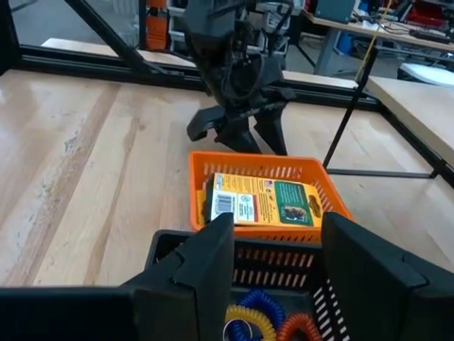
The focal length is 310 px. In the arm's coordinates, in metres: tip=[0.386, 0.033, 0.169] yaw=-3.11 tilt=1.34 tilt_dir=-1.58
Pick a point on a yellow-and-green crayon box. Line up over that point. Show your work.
Yellow-and-green crayon box: pixel (260, 205)
Going straight down, the gripper lands: below the picture
Error right in the picture ≈ 0.020 m
Error up in the picture ≈ 0.152 m
Picture right, in the arm's axes = (cos(yaw), sin(yaw)) = (cos(-3.11), sin(-3.11)) = (-1.000, -0.032)
Picture up, in the arm's axes = (-sin(yaw), cos(yaw)) = (0.032, -1.000)
Move = error right * picture right + error up * picture up = 0.020 * (-1.000, -0.032) + 0.152 * (0.032, -1.000) = (-0.015, -0.153) m
Target = tip + move = (0.386, 0.033) + (-0.015, -0.153) = (0.371, -0.120) m
Length of the move = sqrt((-0.015)^2 + (-0.153)^2) = 0.154 m
Already lined up (within 0.02 m)? 0.154 >= 0.02, so no
